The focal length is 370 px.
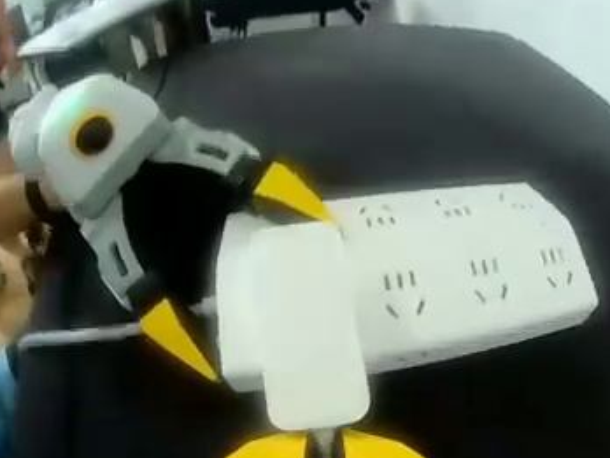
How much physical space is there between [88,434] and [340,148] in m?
0.27

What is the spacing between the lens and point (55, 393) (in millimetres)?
168

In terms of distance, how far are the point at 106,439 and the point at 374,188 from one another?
23.5 cm

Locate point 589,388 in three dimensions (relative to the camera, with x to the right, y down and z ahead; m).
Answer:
(0.155, 0.083, 0.144)

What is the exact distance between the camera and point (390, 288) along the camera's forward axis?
0.17 m

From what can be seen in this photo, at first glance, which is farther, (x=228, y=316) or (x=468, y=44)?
(x=468, y=44)

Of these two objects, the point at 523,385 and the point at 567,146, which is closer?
the point at 523,385

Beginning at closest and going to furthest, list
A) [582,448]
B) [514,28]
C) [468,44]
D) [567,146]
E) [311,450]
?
[311,450]
[582,448]
[567,146]
[468,44]
[514,28]

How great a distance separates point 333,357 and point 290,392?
1.7cm

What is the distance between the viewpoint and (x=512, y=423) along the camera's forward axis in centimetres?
14.1

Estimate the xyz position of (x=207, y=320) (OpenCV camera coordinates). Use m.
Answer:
(-0.053, 0.049, 0.192)

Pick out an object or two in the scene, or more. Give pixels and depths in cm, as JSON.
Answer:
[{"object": "power strip", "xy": [463, 278], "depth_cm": 16.8}]

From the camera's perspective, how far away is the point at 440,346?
15.4 cm

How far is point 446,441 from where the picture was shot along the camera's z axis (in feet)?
0.46

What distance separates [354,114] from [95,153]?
0.779 feet

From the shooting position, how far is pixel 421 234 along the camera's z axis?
18.7cm

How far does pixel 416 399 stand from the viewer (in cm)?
15.7

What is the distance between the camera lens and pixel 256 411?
0.16 metres
